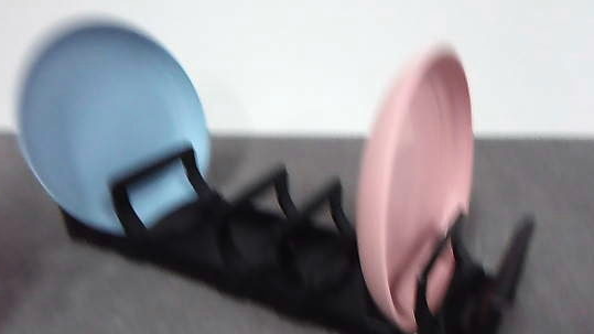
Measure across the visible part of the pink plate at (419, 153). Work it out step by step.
Actual size ≈ 16.9 cm
Edges: (399, 325), (429, 56)
Apparent size = √((429 - 399)² + (325 - 56)²) = 271 px
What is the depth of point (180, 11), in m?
0.67
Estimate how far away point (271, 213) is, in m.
0.49
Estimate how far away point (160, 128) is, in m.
0.52
